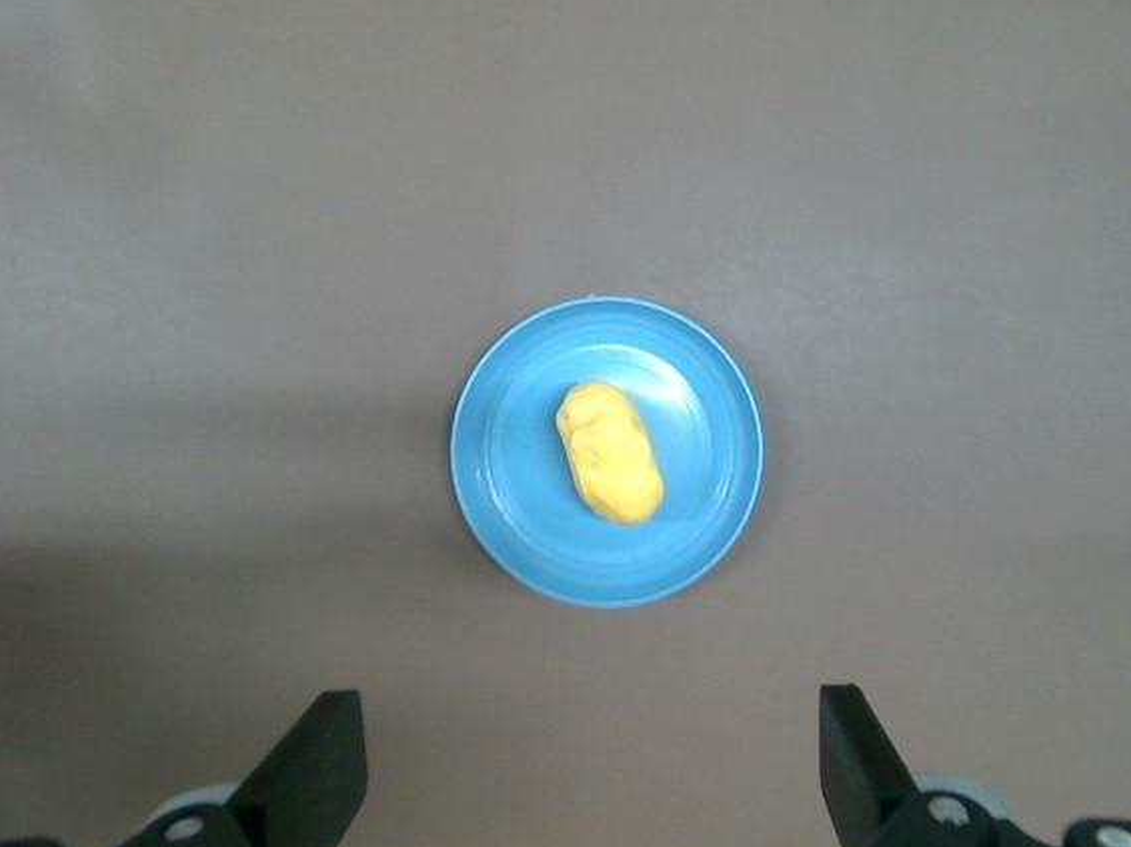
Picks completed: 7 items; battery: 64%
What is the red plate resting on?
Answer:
The plate is blue, not red; it's on a plain greyish-brown surface.
Give me the width of the lumpy yellow potato located at column 609, row 449, please. (Unit: mm)
Answer:
49 mm, roughly.
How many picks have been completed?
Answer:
7 items
If you measured the lumpy yellow potato located at column 609, row 449 with a tape, what would you get along its longest side? (Unit: mm)
Answer:
89 mm, roughly.
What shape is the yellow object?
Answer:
It is a lumpy oblong with rounded ends.
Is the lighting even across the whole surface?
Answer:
No, the lower left is noticeably darker, with soft shadows there.
